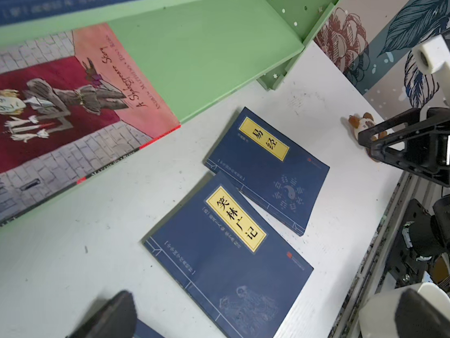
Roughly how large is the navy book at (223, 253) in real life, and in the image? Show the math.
True size ≈ 18.5 cm
Edges: (180, 208), (284, 318)
Size in pixels = √((284 - 180)² + (318 - 208)²) = 151 px
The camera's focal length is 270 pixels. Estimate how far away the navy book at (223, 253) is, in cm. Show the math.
Depth = focal length × true size / size in pixels = 270 × 18.5 / 151 = 33.1 cm
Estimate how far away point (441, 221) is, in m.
0.464
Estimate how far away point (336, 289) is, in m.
0.420
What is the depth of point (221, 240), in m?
0.357
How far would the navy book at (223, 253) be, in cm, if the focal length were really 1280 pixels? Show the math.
Depth = focal length × true size / size in pixels = 1280 × 18.5 / 151 = 156.8 cm
